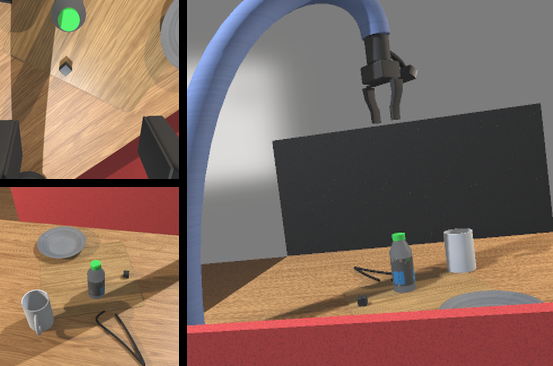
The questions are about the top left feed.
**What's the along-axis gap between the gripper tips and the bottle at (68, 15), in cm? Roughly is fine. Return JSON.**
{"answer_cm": 26}

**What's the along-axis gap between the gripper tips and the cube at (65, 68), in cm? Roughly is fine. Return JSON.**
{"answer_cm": 37}

